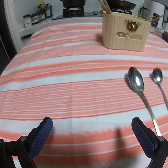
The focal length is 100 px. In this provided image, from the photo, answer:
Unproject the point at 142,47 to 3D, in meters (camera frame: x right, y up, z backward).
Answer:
(0.213, 0.141, -0.291)

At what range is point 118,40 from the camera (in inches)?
11.24

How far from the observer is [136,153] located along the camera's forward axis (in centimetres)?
10.2

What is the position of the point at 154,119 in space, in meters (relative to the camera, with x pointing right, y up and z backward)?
(0.131, -0.064, -0.136)

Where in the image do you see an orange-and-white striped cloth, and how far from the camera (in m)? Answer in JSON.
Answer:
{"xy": [61, 84], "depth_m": 0.209}

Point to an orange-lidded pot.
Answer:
(74, 0)

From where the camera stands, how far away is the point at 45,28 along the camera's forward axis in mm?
509

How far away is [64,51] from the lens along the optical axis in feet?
1.000

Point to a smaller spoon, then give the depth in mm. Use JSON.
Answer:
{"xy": [158, 78], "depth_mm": 190}

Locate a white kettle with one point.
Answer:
(159,14)

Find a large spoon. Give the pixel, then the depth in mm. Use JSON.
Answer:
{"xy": [136, 82], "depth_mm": 182}

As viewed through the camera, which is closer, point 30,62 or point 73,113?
point 73,113

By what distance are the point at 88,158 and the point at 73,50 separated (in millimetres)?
299

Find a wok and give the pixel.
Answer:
[120,2]

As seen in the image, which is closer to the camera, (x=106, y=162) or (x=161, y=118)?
(x=106, y=162)

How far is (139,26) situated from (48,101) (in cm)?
33.6

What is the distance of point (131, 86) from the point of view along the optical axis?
7.67 inches

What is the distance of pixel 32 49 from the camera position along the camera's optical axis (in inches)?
13.92

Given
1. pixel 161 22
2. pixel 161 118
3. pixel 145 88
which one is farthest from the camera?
pixel 161 22

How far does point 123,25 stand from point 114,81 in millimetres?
190

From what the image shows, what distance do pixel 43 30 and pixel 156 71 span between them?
2.034 feet

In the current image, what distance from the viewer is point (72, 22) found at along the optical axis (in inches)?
20.87

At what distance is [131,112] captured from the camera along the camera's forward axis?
15.3 centimetres
